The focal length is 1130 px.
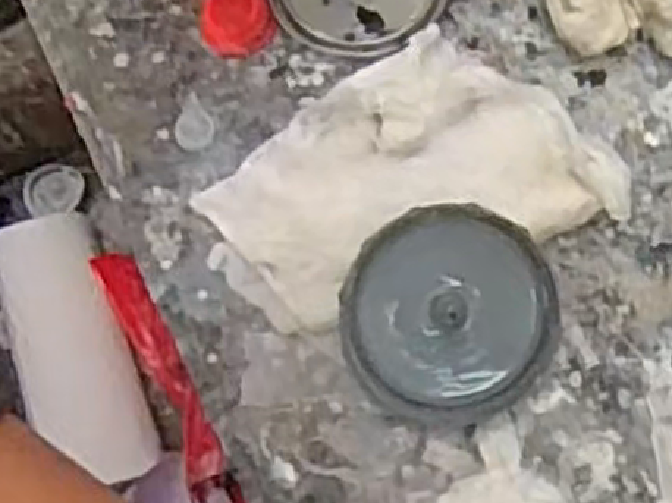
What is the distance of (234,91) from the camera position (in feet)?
2.05

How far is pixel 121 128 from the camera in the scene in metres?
0.63

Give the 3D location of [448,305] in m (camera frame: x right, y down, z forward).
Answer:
(0.054, 0.026, 0.546)

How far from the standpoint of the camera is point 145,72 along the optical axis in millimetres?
637

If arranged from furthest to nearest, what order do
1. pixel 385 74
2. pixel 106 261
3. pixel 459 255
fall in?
pixel 106 261, pixel 385 74, pixel 459 255

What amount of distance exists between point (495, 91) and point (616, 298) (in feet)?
0.41

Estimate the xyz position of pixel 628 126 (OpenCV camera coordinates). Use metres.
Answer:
(0.156, -0.066, 0.588)

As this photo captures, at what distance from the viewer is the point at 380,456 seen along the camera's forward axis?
56.7 cm

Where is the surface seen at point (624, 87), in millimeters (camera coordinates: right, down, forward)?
(155, -88, 591)

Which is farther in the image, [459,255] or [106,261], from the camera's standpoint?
[106,261]

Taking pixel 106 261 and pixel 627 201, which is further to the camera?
pixel 106 261

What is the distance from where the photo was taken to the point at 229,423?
1.934ft

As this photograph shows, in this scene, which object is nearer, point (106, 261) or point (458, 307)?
point (458, 307)

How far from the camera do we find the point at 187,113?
0.62 meters

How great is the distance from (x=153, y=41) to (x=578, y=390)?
0.987 ft

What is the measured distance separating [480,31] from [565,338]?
6.93 inches

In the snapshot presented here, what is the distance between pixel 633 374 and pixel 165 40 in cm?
31.2

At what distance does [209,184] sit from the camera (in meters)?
0.61

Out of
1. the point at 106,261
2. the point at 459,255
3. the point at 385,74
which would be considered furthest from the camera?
the point at 106,261

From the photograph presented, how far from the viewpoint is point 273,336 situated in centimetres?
58.8

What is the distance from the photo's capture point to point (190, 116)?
2.036ft

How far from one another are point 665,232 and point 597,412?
0.10m

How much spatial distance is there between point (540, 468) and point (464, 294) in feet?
0.31
